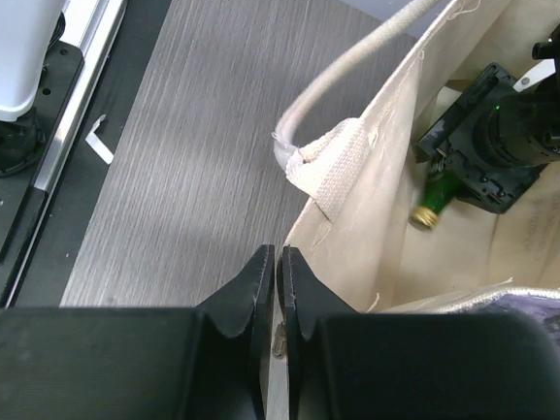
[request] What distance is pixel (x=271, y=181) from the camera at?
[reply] approximately 15 inches
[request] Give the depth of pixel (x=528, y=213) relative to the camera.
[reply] approximately 14 inches
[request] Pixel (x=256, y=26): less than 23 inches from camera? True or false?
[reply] true
